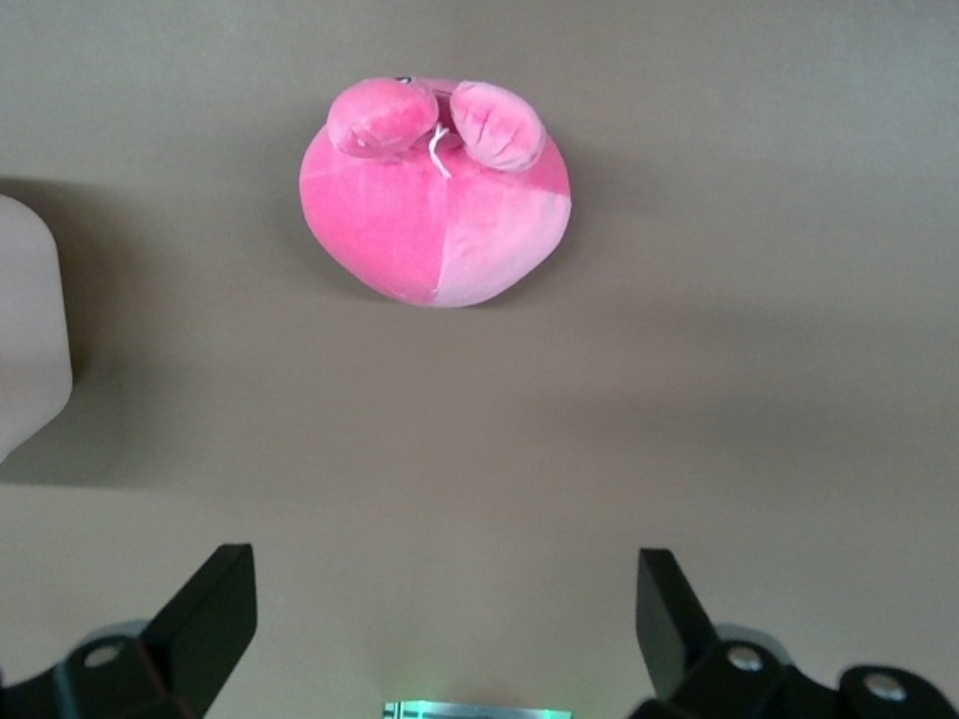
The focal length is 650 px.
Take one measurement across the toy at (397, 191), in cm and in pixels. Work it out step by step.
True size ≈ 17.8 cm
Edge pixels: (300, 191), (569, 191)
Size in the image = 569 − 300 = 269 px
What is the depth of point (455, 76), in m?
0.499
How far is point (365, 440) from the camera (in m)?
0.583
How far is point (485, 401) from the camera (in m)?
0.574
